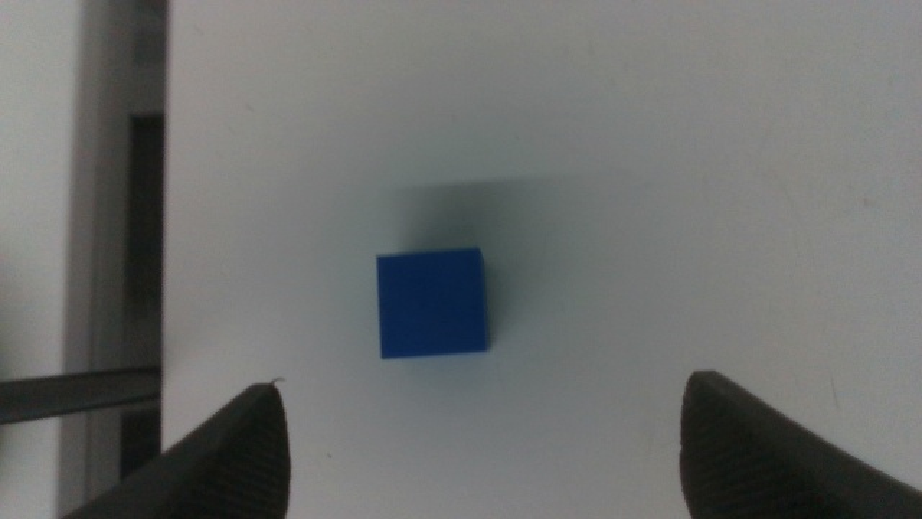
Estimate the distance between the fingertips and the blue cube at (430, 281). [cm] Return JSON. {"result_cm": 17.8}
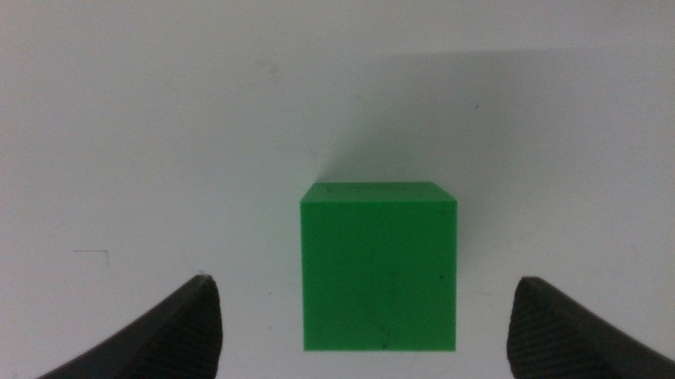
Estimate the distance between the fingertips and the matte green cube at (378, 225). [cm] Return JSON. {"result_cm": 3.7}
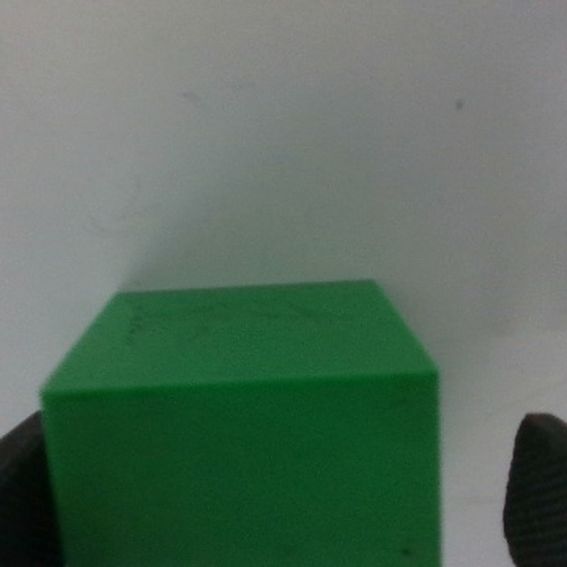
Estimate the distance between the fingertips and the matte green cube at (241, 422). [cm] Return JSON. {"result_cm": 2.9}
